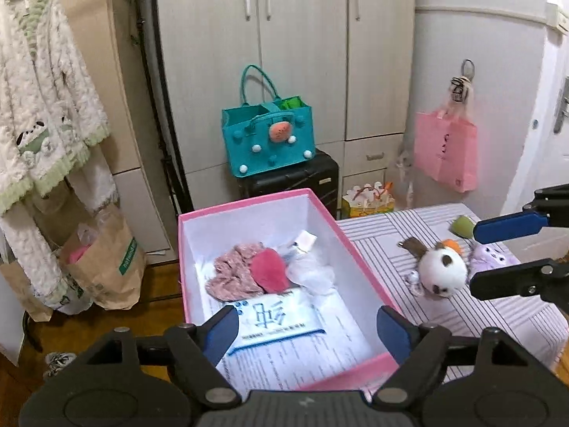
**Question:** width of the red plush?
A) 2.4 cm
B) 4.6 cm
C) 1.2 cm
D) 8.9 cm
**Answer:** B) 4.6 cm

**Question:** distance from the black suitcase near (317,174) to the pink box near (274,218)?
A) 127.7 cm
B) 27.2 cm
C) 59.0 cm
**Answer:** C) 59.0 cm

